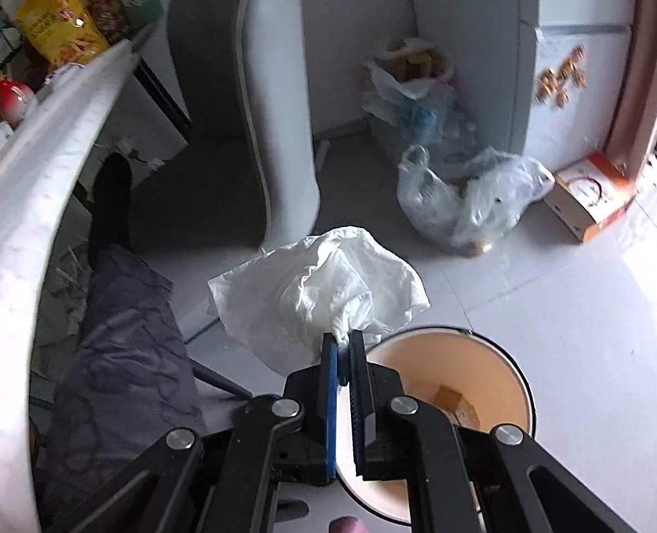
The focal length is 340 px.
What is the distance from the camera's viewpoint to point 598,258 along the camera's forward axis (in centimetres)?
76.3

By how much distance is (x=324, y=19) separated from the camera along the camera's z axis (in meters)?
0.843

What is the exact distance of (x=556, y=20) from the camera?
17.38 inches

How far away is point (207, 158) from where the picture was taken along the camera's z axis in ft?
2.175

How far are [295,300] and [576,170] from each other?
3.516 feet

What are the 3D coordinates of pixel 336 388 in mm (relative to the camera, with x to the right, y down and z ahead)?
(2, 33, 89)

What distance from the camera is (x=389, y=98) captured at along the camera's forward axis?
82.6cm

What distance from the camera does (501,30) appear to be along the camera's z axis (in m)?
0.557

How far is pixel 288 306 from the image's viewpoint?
131 millimetres

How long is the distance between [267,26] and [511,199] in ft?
2.200

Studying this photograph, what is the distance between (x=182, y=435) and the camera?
6.7 cm

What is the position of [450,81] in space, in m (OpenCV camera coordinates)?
(0.358, -0.544, 0.852)

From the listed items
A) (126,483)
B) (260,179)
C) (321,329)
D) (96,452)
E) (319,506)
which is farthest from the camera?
(319,506)

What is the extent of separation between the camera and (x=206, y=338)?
94.2cm

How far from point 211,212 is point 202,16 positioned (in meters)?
0.371

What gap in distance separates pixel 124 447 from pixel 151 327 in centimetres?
18.1

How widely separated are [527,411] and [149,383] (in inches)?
15.55

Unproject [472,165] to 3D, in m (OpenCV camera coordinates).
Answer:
(0.365, -0.255, 0.783)

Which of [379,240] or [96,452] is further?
[379,240]

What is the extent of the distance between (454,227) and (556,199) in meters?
0.375

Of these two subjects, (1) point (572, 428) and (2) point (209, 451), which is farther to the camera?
(1) point (572, 428)

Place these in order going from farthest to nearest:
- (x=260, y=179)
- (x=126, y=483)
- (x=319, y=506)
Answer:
(x=319, y=506) > (x=260, y=179) > (x=126, y=483)

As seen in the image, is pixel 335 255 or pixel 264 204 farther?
pixel 264 204
